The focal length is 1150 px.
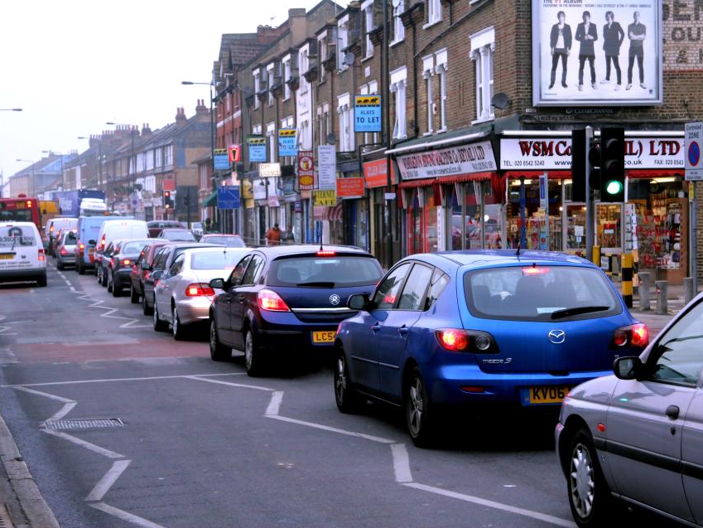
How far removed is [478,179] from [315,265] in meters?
17.1

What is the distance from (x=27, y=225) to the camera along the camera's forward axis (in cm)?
3567

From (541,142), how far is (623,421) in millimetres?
22766

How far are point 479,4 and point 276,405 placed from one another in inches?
813

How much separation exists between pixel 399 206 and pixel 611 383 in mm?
33896

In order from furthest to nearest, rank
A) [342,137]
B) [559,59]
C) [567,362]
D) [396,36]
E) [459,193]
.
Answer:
[342,137]
[396,36]
[459,193]
[559,59]
[567,362]

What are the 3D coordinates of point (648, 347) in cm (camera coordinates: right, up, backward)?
(159, -45, -618)

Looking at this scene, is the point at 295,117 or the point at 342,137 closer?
the point at 342,137

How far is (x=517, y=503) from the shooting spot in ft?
24.6

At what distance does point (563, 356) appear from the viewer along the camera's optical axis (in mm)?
9087

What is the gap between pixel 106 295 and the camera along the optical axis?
108ft

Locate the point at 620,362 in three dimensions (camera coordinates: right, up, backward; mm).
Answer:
(1437, -526, -6154)

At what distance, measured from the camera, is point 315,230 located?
5454 centimetres

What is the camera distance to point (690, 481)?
5.50 m

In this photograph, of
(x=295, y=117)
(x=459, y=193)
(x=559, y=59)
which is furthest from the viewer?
(x=295, y=117)

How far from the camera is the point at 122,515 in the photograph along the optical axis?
7408mm

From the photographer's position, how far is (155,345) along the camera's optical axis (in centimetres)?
1918

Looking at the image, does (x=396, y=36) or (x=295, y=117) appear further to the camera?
(x=295, y=117)

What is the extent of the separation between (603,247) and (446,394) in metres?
21.1

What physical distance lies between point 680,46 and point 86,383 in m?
19.6

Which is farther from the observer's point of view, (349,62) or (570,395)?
(349,62)

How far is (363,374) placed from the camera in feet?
35.7

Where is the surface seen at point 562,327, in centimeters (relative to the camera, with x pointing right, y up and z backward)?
(167, -50, -912)
